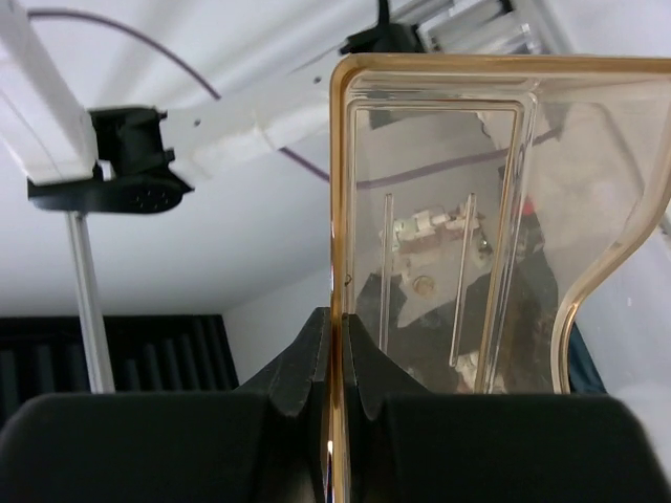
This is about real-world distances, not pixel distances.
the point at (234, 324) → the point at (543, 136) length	278.9 centimeters
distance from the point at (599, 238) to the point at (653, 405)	30.2 centimeters
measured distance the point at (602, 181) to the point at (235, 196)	124.2 centimeters
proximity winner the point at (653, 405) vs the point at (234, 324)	the point at (653, 405)
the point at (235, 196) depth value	136.6 centimeters
